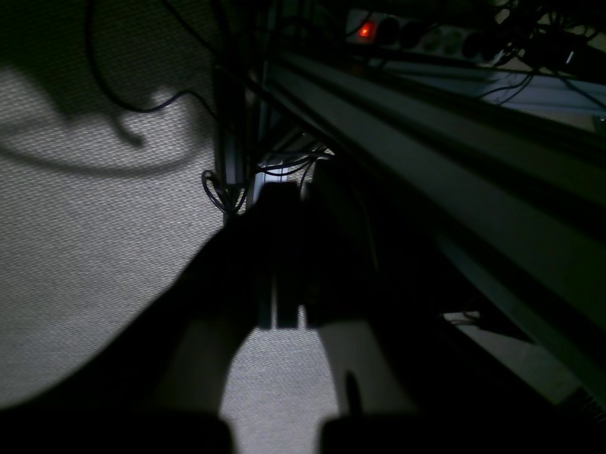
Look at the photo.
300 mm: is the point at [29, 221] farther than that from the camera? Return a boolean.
True

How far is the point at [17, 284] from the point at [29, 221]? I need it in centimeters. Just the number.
14.1

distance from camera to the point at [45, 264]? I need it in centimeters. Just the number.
59.8

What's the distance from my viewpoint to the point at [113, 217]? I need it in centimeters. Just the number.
58.9

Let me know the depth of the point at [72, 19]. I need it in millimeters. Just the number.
449

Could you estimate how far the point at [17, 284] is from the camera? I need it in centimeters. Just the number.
60.2

